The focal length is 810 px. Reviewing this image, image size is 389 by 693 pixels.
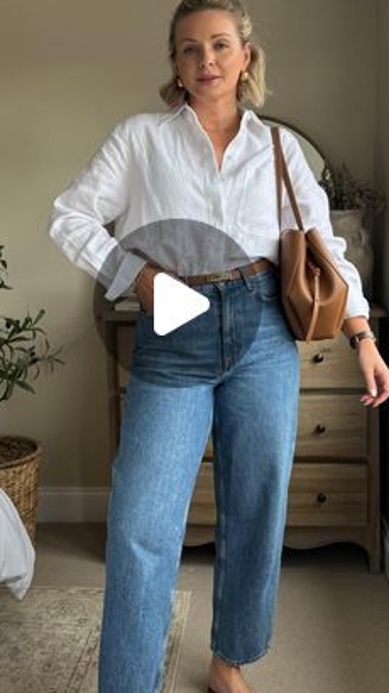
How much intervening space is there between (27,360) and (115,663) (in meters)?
1.63

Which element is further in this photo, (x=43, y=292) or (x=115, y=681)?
(x=43, y=292)

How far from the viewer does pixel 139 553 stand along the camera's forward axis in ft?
4.95

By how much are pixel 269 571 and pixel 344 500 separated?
0.91m

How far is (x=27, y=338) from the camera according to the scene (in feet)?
9.83

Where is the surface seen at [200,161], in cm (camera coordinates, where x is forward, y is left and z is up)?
(151, -1, 35)

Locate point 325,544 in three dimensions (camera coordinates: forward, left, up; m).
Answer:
(2.61, -0.42, -0.63)

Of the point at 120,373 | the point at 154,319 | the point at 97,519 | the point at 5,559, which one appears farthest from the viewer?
the point at 97,519

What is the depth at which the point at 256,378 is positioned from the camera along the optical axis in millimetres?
1554

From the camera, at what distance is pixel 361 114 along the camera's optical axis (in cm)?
282

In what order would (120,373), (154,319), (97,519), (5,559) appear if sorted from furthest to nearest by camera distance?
(97,519) → (120,373) → (5,559) → (154,319)

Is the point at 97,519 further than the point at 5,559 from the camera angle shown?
Yes

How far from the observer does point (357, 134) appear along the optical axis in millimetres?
2826

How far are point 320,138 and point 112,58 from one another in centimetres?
81

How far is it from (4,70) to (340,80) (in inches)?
48.2

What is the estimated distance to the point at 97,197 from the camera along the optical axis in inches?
61.0

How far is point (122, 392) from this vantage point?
8.64 ft

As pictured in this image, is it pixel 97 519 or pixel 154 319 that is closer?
pixel 154 319

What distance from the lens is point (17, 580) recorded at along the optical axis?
208 cm

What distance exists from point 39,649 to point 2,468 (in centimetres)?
66

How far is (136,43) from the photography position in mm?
2866

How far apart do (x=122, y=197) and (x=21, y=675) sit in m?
1.20

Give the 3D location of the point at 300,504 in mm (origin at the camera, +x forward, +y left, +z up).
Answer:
(2573, -331, -491)
